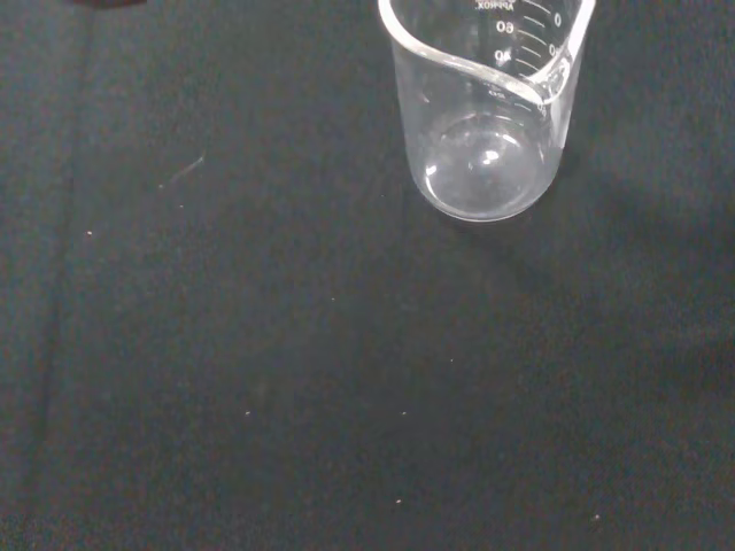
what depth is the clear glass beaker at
Approximately 0.172 meters.
